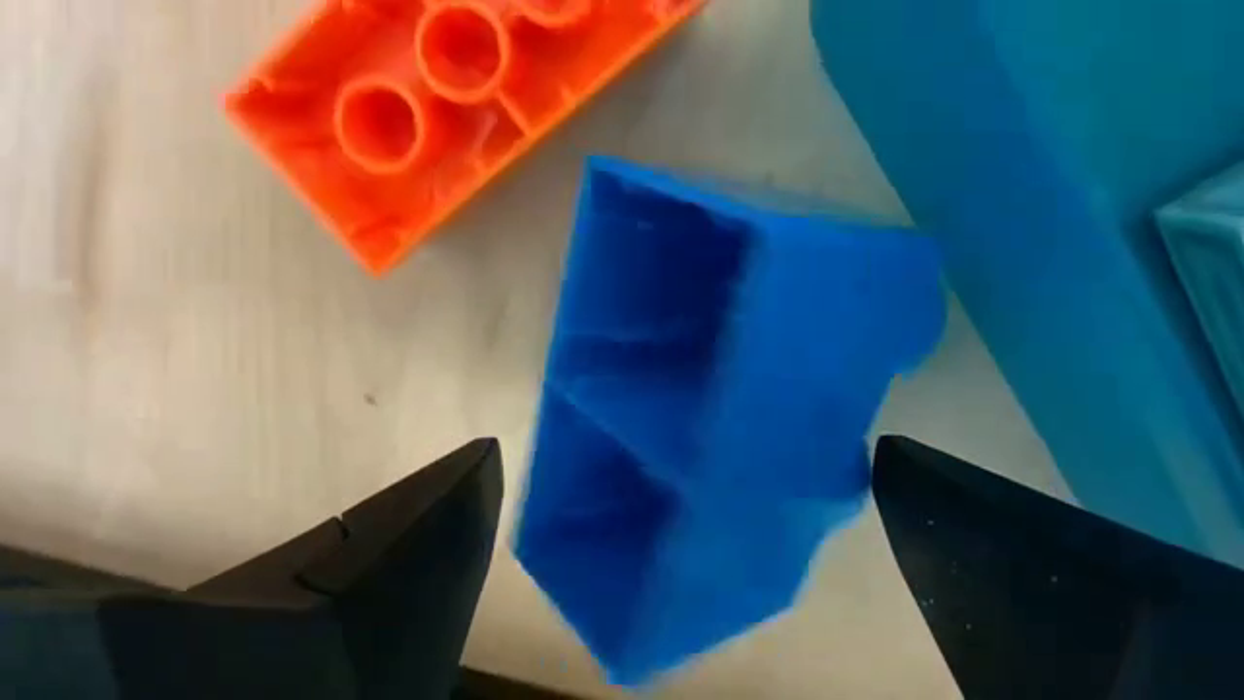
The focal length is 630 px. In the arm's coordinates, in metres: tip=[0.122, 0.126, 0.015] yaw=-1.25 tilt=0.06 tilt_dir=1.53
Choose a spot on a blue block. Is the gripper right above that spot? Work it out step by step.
Blue block: at (753, 304)
Where the gripper would land: (685, 459)
Offset right in the image ≈ 0.007 m
Offset up in the image ≈ 0.033 m
Image right, in the arm's axes = (cos(yaw), sin(yaw)) = (cos(-1.25), sin(-1.25)) = (0.315, -0.949)
Image up, in the arm's axes = (-sin(yaw), cos(yaw)) = (0.949, 0.315)
Move = offset right × image right + offset up × image up = 0.007 × (0.315, -0.949) + 0.033 × (0.949, 0.315) = (0.034, 0.004) m
New position = tip + move = (0.122, 0.126) + (0.034, 0.004) = (0.156, 0.130) m
Length of the move = √(0.034² + 0.004²) = 0.034 m
Lined up (within 0.02 m)? 0.034 ≥ 0.02, so no
